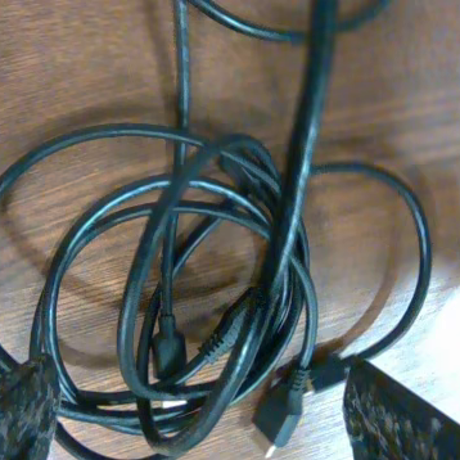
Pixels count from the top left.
To grasp the small plug near 279,411, the jaws have to slide right.
From the hand camera's perspective, the small plug near 279,411 is offset from the gripper centerline by 10.5 centimeters down.
The gripper's remaining advance to be level with the small plug near 279,411 is 8.1 centimeters.
